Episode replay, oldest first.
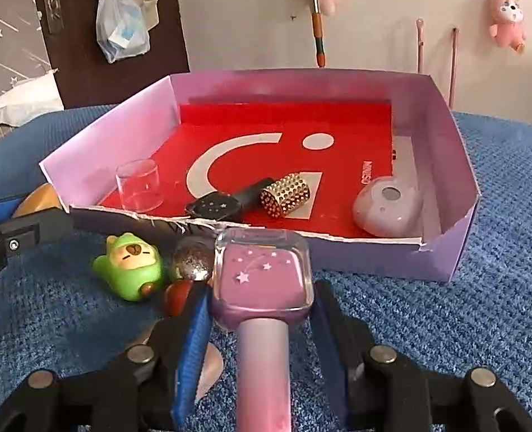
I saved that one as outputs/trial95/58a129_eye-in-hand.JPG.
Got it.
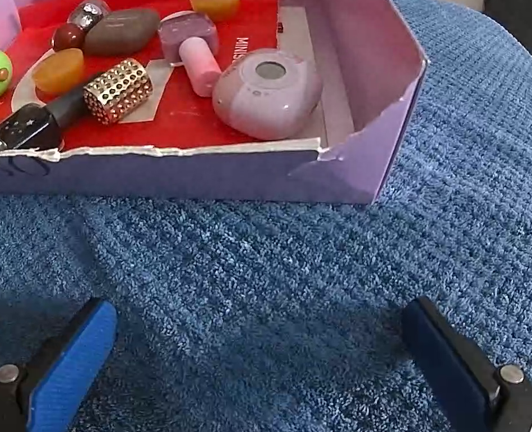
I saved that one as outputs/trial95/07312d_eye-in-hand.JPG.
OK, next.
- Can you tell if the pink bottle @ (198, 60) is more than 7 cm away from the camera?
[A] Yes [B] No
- A
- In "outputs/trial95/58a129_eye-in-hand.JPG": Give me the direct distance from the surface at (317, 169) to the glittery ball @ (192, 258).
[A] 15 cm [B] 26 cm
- A
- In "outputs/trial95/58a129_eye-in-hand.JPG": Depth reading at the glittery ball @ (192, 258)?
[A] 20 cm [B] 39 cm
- A
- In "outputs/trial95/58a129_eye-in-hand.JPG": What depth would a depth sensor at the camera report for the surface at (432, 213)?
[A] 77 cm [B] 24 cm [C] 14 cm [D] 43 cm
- B
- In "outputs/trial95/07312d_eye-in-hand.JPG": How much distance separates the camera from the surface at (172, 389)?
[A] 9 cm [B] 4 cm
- A
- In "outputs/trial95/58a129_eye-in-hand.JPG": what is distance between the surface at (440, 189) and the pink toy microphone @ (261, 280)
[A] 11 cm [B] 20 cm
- B
